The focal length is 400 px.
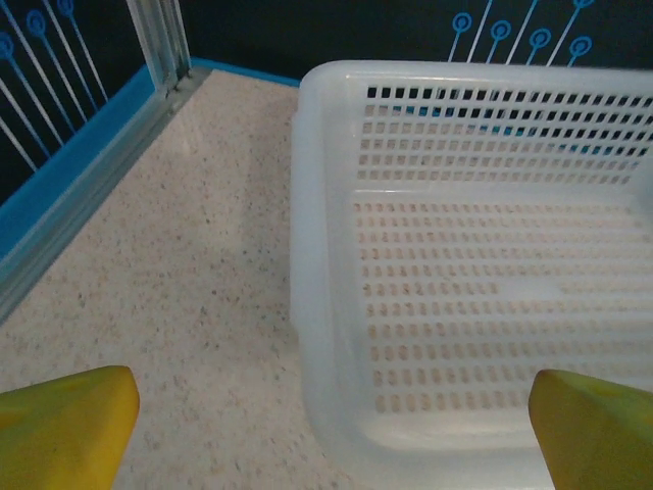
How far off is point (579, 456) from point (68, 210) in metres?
0.362

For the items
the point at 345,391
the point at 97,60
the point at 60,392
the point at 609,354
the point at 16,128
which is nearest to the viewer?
the point at 60,392

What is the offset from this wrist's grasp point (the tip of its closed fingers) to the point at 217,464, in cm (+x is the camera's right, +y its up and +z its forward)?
(-6.3, -9.1, 13.0)

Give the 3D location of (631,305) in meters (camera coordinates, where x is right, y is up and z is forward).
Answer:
(0.229, -0.046, 0.295)

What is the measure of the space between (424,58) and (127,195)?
0.320 m

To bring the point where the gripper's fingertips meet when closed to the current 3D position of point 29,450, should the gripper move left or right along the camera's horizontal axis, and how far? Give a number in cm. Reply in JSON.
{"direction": "left", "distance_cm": 4.9}

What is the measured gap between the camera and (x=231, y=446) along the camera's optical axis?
0.751ft

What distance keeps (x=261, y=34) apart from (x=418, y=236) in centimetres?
29.8

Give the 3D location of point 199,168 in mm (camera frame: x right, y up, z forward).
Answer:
(-114, 68, 357)

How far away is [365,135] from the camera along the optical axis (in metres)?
0.337

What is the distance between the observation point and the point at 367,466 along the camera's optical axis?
0.482ft

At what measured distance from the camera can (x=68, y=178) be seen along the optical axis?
36.1 centimetres

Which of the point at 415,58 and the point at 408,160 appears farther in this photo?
the point at 415,58

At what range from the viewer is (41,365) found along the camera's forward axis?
9.75 inches

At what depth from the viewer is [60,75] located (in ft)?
1.155

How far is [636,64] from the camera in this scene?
1.194 feet

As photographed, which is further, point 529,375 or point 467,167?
point 467,167

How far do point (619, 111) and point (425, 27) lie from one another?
0.620ft

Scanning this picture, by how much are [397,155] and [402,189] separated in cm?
2.9

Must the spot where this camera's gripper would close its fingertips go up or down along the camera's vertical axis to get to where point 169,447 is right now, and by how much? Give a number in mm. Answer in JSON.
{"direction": "down", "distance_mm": 82}

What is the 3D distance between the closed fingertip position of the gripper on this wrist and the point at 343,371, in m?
0.172

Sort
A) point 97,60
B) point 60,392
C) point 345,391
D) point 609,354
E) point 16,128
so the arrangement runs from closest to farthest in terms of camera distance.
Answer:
point 60,392 < point 345,391 < point 609,354 < point 16,128 < point 97,60

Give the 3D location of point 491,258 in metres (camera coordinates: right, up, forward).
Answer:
(0.129, -0.011, 0.311)

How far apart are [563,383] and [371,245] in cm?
23.3

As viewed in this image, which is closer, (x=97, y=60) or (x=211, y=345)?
(x=211, y=345)

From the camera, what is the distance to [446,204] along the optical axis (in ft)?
1.119

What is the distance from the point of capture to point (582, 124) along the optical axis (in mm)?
328
